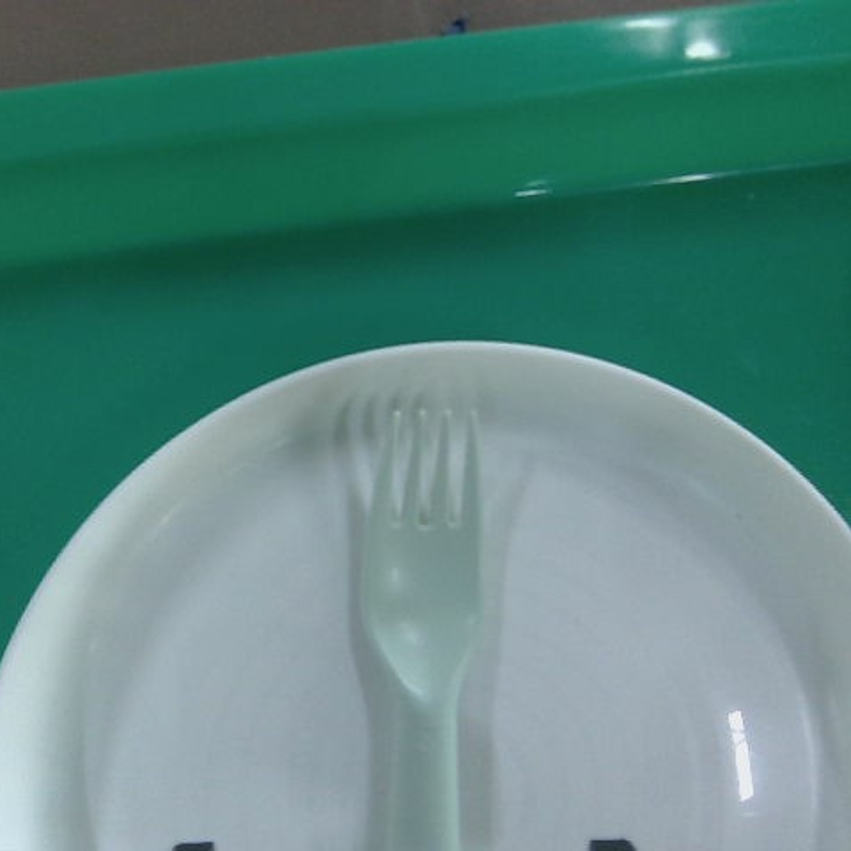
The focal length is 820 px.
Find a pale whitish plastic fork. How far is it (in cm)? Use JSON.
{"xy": [419, 585], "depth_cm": 17.1}
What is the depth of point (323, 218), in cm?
17.8
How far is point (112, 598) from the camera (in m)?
0.17
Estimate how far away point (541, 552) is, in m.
0.17
